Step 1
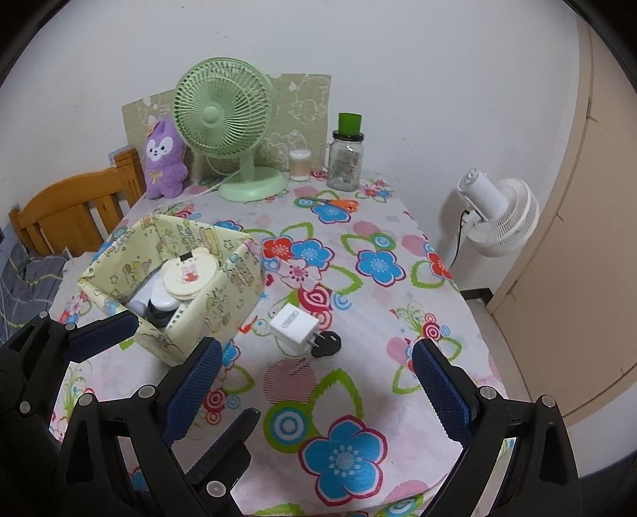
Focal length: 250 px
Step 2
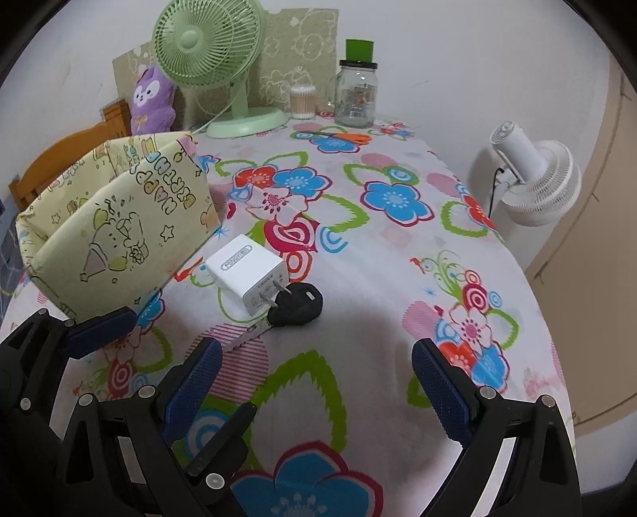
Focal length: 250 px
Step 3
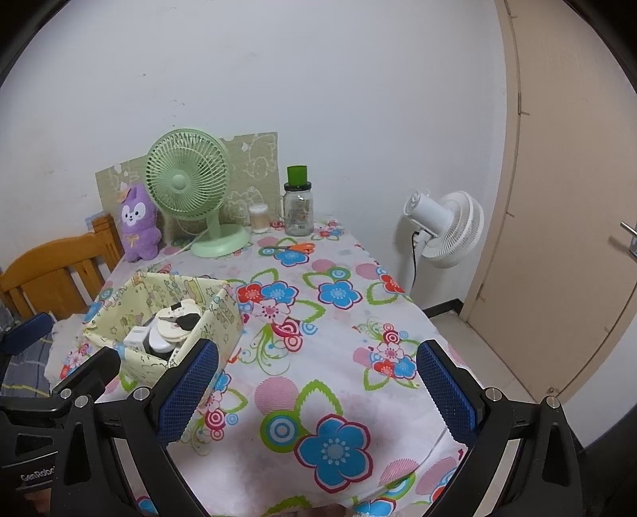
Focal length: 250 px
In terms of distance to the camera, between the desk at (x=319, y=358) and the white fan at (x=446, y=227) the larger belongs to the white fan.
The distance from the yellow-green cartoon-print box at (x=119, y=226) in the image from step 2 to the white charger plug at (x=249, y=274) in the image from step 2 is 93 millimeters.
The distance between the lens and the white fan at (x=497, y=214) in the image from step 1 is 570 millimeters.
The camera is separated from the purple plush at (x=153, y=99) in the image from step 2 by 352 millimeters.
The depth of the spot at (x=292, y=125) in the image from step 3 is 617 millimeters.
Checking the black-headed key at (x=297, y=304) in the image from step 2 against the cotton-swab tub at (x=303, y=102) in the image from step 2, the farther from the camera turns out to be the cotton-swab tub.
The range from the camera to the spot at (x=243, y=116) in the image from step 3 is 564 millimeters.
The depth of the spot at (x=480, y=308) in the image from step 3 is 1178 millimeters.
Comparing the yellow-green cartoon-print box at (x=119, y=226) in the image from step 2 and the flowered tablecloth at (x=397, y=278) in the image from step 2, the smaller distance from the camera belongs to the yellow-green cartoon-print box.
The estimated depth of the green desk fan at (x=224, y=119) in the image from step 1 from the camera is 348 millimeters.
